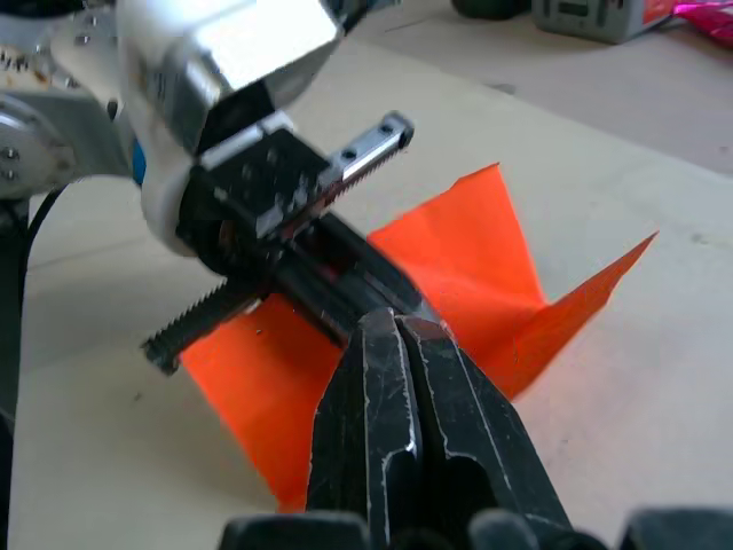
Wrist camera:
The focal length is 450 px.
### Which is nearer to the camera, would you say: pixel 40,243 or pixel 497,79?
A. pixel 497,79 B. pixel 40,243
B. pixel 40,243

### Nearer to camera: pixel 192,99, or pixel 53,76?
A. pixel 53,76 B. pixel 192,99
B. pixel 192,99

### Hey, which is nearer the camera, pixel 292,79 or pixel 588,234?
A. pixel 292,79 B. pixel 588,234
A. pixel 292,79

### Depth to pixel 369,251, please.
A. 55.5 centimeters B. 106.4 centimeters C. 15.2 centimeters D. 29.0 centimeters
C. 15.2 centimeters

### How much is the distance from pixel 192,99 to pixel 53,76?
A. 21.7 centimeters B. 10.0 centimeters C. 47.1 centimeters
B. 10.0 centimeters

